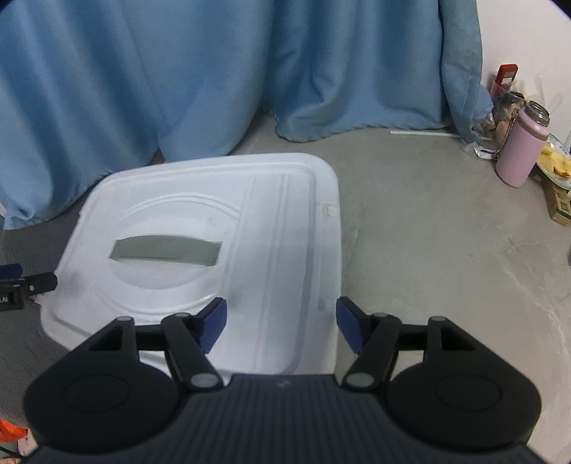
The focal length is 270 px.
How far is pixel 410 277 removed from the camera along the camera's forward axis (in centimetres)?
36.1

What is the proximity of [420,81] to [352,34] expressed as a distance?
0.190m

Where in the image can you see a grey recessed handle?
[166, 251]

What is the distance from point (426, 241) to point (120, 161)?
2.702ft

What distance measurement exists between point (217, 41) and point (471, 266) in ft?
2.000

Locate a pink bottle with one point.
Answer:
[519, 150]

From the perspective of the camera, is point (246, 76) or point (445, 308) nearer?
point (445, 308)

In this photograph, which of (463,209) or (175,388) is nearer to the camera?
(175,388)

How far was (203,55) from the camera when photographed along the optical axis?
431mm

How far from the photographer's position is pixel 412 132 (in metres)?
0.550

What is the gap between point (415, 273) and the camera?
362mm

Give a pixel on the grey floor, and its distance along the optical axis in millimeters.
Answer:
[446, 250], 375 millimeters

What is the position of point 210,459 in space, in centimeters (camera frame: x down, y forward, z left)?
(3.8, 3.2, 1.3)

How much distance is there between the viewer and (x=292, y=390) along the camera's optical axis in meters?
0.053

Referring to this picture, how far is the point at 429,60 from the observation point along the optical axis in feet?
1.355

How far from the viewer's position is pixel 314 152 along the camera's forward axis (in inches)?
21.45

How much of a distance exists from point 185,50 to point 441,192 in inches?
23.57

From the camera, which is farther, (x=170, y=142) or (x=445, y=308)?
(x=170, y=142)

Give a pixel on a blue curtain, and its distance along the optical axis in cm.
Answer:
[178,71], 47.7 cm

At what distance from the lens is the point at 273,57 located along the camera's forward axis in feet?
1.505

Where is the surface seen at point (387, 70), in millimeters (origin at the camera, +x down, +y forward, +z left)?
(-376, 478, -228)
